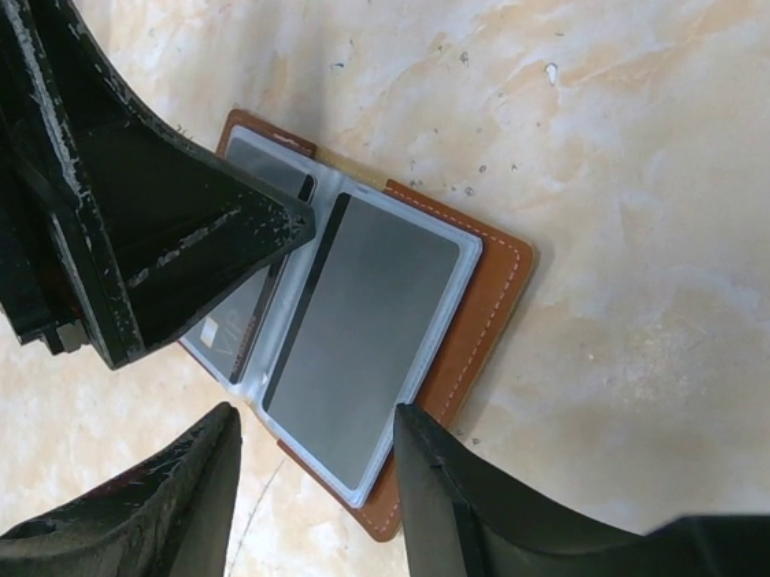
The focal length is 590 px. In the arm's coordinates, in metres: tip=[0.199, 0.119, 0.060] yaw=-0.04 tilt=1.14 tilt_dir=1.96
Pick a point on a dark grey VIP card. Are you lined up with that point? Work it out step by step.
Dark grey VIP card: pixel (224, 336)
Spot straight below the gripper: (432, 408)
Gap right in the picture ~ -0.086 m
Gap up in the picture ~ 0.027 m
Picture right, in the arm's axes = (cos(yaw), sin(yaw)) = (cos(-0.04), sin(-0.04)) = (0.999, -0.040)
Picture up, in the arm's axes = (-sin(yaw), cos(yaw)) = (0.040, 0.999)
Move = gap right * picture right + gap up * picture up = -0.086 * (0.999, -0.040) + 0.027 * (0.040, 0.999) = (-0.085, 0.030) m
Target = tip + move = (0.199, 0.119) + (-0.085, 0.030) = (0.114, 0.149) m
Length of the move = sqrt((-0.085)**2 + 0.030**2) = 0.090 m
Lined up (within 0.02 m)? 0.090 >= 0.02, so no
